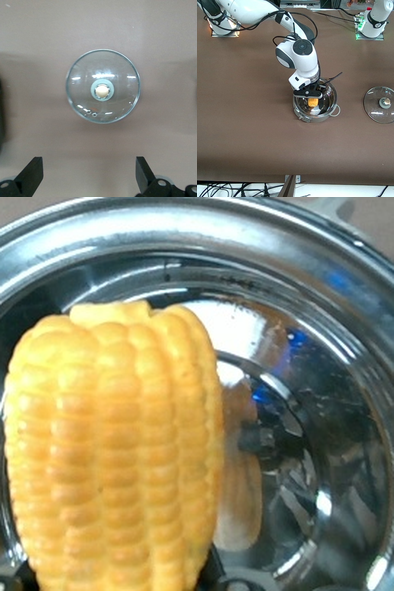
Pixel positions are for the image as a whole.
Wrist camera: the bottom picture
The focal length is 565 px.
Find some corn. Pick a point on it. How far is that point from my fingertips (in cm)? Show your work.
Where the fingertips would meet: pixel (133, 546), depth ≈ 16.4 cm
Corn: pixel (112, 485), depth ≈ 11.0 cm
Ahead = object depth - fingertip depth = 11.0 - 16.4 = -5.4 cm
Right of the fingertips ≈ -0.1 cm
Down from the fingertips ≈ -3.2 cm
Total distance = sqrt(ahead^2 + right^2 + down^2) = sqrt((-5.4)^2 + (-0.1)^2 + (-3.2)^2) = 6.3 cm
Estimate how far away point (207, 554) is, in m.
0.123
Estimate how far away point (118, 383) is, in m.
0.108
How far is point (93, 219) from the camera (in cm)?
19.0
